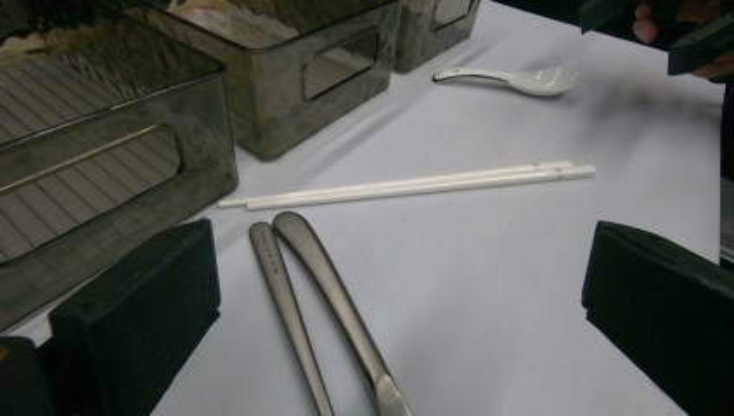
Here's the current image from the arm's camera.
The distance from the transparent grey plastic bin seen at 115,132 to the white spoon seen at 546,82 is 13.6in.
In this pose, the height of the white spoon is 0.7in.
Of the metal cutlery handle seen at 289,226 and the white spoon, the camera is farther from the white spoon.
